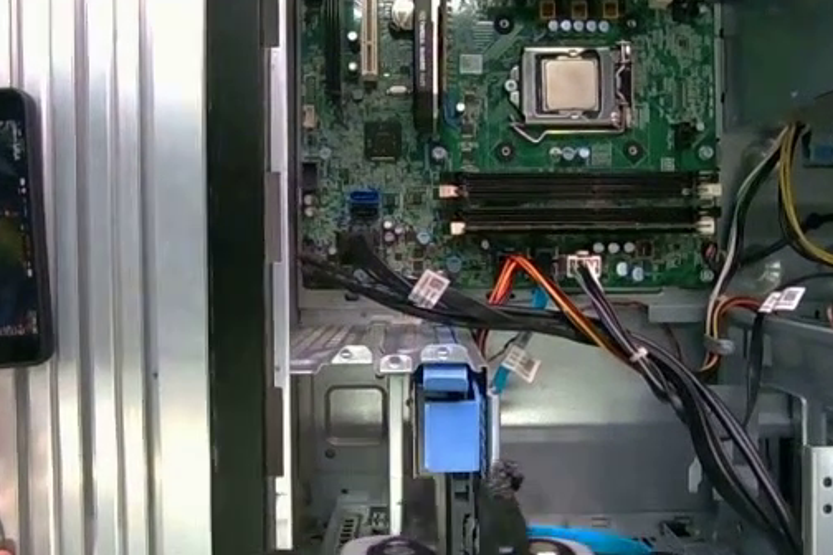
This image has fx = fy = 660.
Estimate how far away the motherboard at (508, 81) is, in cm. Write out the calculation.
Physical size ≈ 24.6 cm
Edges: (300, 80), (718, 84)
Apparent size = √((718 − 300)² + (84 − 80)²) = 418 px
Distance = focal length × physical size / apparent size = 660 × 24.6 / 418 = 38.8 cm
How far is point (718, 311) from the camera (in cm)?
36.4
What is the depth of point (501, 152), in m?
0.382
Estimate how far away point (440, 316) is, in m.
0.323
